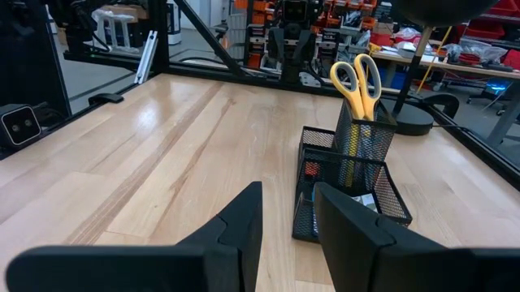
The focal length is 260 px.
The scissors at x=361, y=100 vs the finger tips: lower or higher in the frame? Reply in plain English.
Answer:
In the frame, the scissors at x=361, y=100 appears higher than the finger tips.
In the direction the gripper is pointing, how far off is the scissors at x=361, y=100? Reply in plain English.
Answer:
The scissors at x=361, y=100: 0.222 m.
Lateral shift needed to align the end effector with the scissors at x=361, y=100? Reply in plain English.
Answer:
My estimate is 0.112 m right.
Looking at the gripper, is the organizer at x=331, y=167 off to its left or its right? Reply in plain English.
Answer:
Right!
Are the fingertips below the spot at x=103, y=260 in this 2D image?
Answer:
No.
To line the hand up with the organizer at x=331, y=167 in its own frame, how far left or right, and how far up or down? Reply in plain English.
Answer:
Go 0.078 m right and 0.086 m down.
